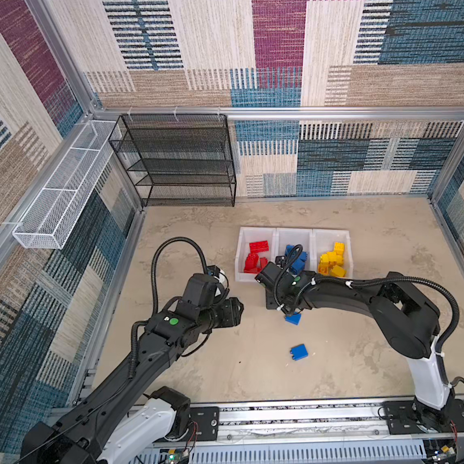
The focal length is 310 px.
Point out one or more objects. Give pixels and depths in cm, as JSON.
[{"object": "blue brick", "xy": [298, 352], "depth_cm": 85.2}, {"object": "black wire shelf rack", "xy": [172, 160], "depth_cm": 111.8}]
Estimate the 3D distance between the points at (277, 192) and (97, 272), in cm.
69.3
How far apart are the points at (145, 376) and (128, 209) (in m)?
0.850
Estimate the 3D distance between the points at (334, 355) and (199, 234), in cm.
61.6
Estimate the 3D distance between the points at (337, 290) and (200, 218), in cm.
72.0
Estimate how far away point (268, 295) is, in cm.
85.1
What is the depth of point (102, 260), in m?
1.013
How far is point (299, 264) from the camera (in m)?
1.000
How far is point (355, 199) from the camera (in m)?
1.230
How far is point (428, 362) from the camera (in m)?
0.554
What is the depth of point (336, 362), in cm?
84.1
